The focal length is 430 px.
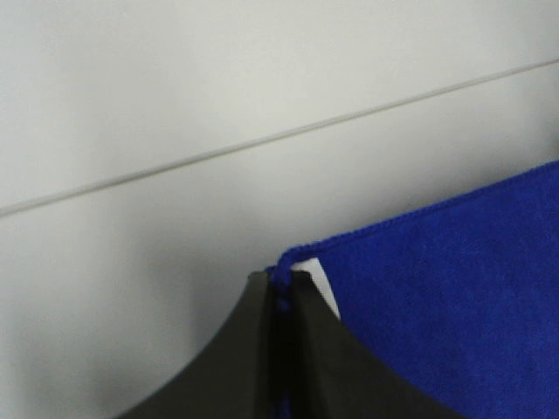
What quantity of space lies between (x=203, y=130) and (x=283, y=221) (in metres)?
0.068

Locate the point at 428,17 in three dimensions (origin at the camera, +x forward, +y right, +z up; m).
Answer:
(0.313, 0.108, 0.124)

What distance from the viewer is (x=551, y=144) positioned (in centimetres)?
29.3

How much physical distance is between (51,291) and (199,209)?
0.076 metres

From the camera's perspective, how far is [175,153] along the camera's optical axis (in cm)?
23.3

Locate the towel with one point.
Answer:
(454, 288)

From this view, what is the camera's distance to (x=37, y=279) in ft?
0.643

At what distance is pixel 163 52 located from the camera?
0.254m

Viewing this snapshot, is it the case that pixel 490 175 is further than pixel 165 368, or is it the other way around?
pixel 490 175

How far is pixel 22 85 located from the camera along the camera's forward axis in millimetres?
228

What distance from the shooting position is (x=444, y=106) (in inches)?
11.23

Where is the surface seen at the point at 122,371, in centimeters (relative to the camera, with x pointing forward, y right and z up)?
(19.0, -6.8, -7.9)

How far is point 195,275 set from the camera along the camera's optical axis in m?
0.211

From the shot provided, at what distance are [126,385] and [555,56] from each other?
36.1cm

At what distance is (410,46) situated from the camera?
299mm

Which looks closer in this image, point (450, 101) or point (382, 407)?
point (382, 407)

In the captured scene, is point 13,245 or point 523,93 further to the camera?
point 523,93
